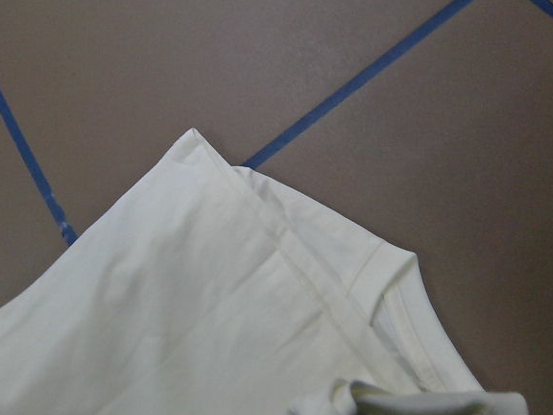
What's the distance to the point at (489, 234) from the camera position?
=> 28.2cm from the camera.
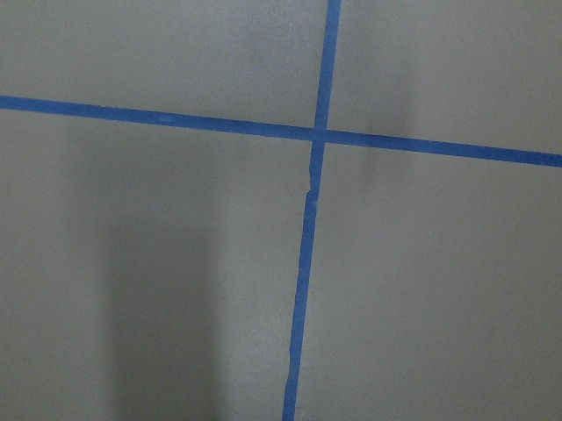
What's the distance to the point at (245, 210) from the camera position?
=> 32.8cm from the camera.
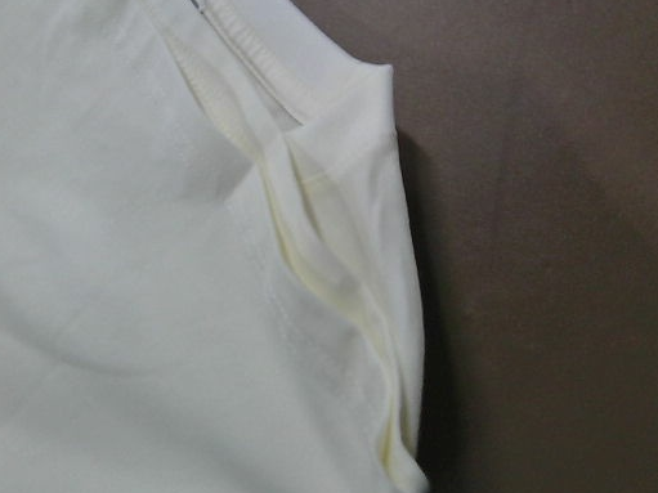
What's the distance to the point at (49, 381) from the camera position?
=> 23.9cm from the camera.
